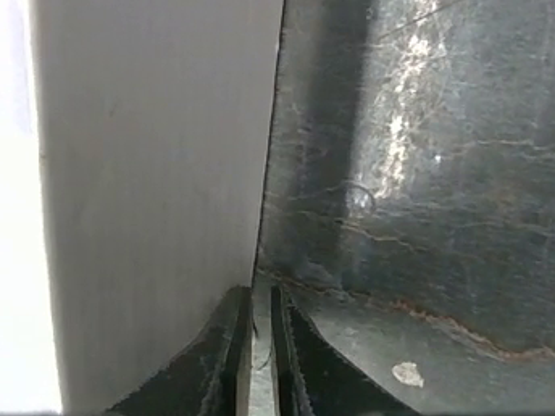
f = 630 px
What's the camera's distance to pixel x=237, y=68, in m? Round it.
0.12 m
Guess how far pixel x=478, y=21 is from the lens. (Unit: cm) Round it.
11 cm
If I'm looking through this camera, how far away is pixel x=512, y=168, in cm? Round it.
12 cm
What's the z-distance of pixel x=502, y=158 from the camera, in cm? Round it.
12 cm
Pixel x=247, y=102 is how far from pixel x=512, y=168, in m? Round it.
0.05 m
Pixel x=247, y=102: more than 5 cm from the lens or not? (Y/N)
Y
